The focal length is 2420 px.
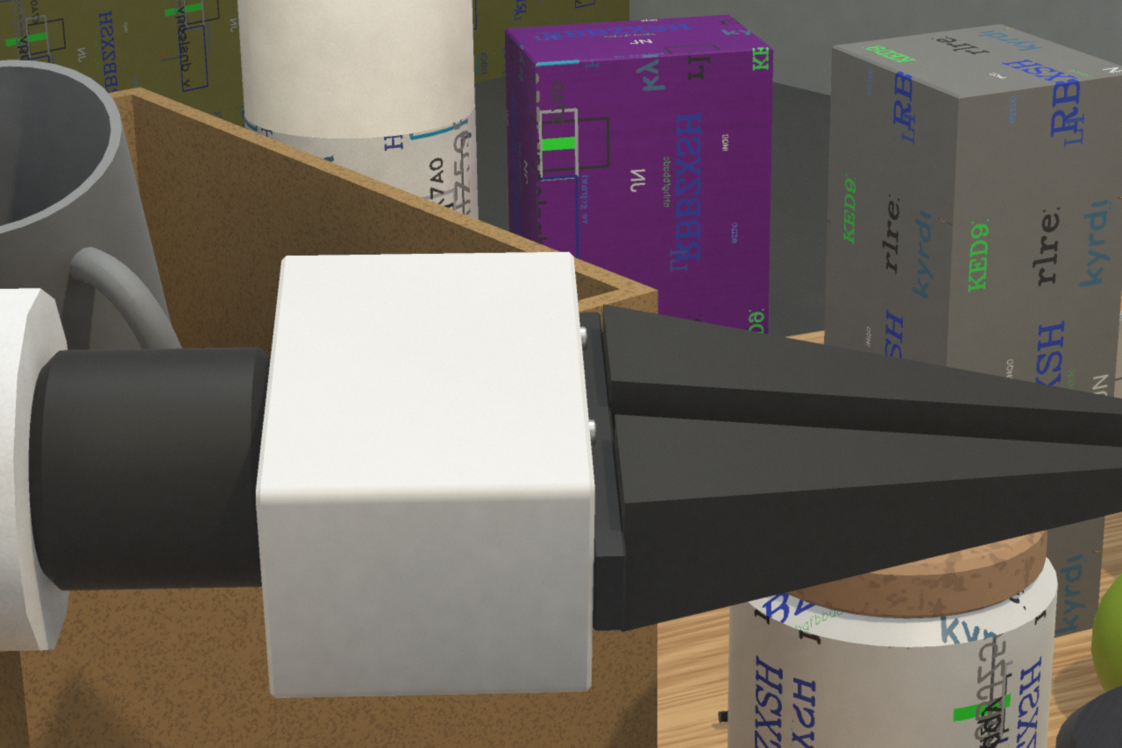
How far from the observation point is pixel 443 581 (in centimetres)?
44.6

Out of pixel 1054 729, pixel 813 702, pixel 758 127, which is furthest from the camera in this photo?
pixel 758 127

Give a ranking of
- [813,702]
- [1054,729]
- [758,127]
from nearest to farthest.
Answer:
[813,702], [1054,729], [758,127]

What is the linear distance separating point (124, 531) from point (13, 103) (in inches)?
11.17

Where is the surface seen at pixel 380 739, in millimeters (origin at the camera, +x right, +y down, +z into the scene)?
(-49, 100, 663)

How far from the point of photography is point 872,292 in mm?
821

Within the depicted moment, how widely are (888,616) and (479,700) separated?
0.14 metres

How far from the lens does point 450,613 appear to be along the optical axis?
1.476 ft

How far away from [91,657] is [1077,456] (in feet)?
0.83

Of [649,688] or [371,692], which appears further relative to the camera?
[649,688]

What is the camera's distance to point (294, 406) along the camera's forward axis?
0.46 m

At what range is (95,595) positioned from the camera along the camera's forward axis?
23.34 inches

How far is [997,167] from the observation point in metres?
0.77

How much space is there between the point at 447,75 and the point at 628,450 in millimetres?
456

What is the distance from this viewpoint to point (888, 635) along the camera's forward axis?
1.972 feet

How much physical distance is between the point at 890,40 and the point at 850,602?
282mm

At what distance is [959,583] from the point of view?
1.965ft

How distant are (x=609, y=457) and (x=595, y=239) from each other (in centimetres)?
48.8

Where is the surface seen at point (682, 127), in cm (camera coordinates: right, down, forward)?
(4.7, -9.6, 94.6)

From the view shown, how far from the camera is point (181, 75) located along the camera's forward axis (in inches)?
157.65

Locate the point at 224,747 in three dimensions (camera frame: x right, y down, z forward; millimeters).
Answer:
(-87, 97, 631)

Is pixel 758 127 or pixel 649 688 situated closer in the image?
pixel 649 688
